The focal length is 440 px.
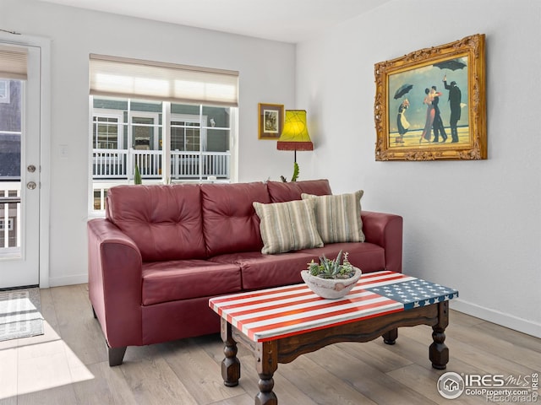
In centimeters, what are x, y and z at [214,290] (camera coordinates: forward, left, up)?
(260, 33, -52)

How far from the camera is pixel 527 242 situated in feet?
9.23

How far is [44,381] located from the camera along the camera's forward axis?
216 centimetres

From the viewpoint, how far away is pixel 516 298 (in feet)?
9.49

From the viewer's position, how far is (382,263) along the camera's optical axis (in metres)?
3.25

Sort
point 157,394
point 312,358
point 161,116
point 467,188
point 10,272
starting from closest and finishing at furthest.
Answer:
point 157,394
point 312,358
point 467,188
point 10,272
point 161,116

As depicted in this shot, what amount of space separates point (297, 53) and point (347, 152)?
1475 mm

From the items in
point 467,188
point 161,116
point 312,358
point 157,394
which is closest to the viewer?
point 157,394

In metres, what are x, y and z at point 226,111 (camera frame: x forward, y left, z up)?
(4.85, 0.49, 1.00)

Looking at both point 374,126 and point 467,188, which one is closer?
point 467,188

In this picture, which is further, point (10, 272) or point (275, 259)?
point (10, 272)

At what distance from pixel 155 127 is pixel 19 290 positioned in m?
1.94

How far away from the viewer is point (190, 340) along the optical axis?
272 centimetres

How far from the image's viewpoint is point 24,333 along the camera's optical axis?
2.79 metres

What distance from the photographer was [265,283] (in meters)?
2.78

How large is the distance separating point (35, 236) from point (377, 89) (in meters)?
3.27

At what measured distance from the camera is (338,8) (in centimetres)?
399

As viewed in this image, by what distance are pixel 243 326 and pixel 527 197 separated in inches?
81.9

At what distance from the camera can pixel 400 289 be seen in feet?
7.55

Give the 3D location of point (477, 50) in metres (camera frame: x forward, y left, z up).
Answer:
(3.01, -1.41, 1.04)

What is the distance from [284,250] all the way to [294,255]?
0.42 ft

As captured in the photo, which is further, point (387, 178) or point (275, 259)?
point (387, 178)

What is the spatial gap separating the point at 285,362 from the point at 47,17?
3642mm
